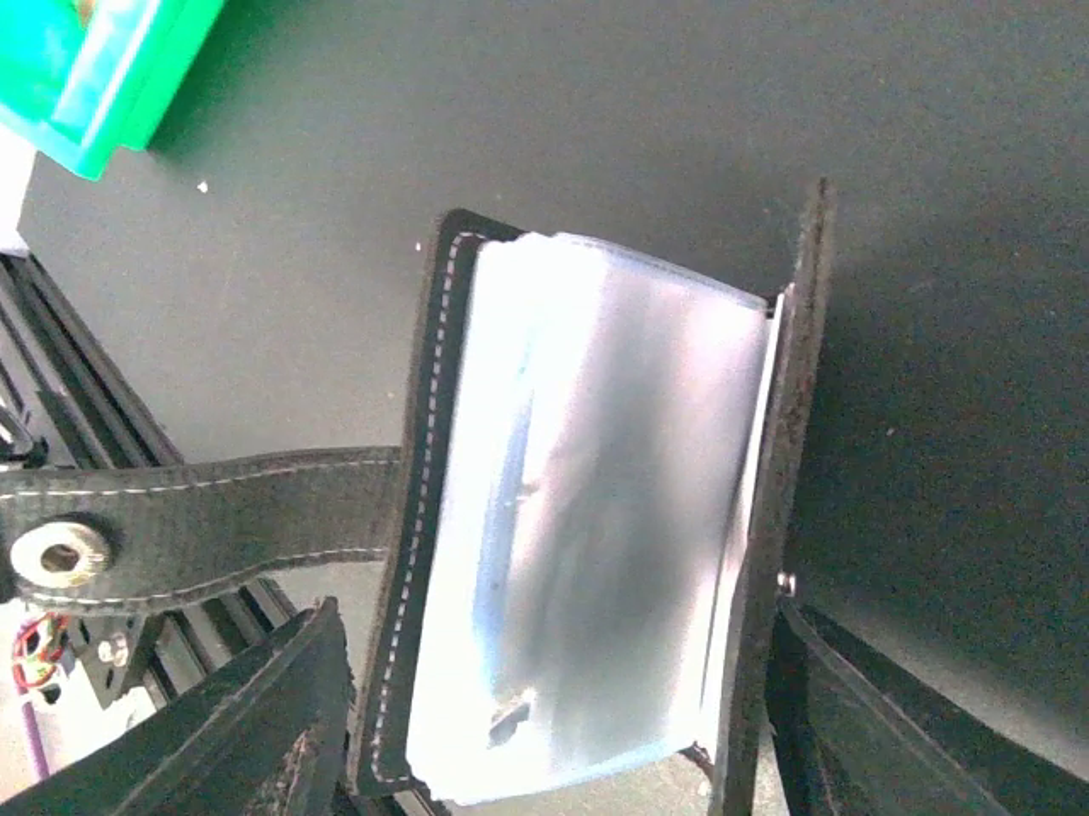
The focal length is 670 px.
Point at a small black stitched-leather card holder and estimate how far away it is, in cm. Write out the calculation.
Position in the image: (606, 400)
Edges: (404, 462), (781, 522)
Apparent size = √((781 − 404)² + (522 − 462)²) = 382 px
Real size ≈ 5.8 cm
Depth = focal length × real size / apparent size = 670 × 5.8 / 382 = 10.2 cm
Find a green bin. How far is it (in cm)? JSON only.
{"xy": [89, 92], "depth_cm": 29.9}
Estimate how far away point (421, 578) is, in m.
0.110
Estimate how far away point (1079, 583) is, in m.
0.114
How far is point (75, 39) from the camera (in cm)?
36.4
